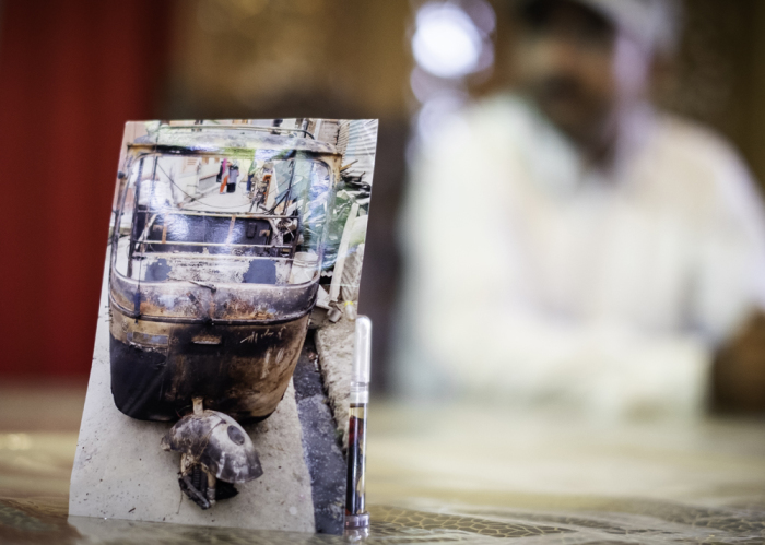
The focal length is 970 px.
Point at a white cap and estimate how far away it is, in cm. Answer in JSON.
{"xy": [361, 360], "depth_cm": 36.4}
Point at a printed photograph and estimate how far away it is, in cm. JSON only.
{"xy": [227, 324], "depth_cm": 35.6}
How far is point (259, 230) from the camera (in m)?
0.365
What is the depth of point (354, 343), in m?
0.358
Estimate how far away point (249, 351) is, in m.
0.355
